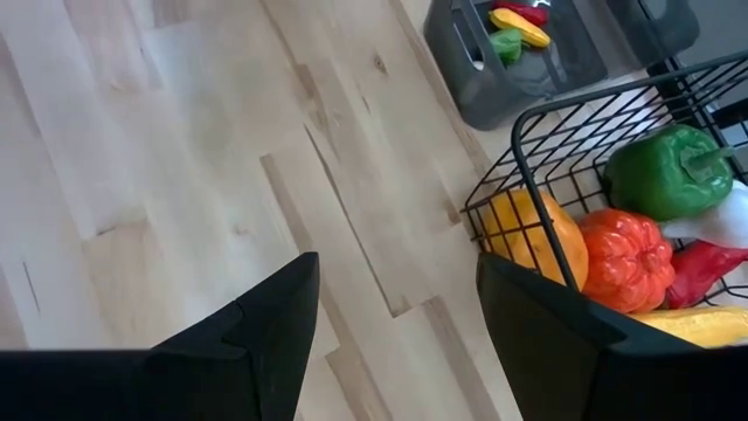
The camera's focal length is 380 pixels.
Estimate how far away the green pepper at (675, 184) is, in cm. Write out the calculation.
Real size ≈ 6.8 cm
Edge pixels: (653, 134), (689, 215)
Size in pixels = √((689 - 653)² + (215 - 134)²) = 89 px
Depth = focal length × real size / size in pixels = 380 × 6.8 / 89 = 29.0 cm
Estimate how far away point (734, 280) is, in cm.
36.4
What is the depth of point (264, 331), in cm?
6.3
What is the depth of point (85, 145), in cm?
27.0
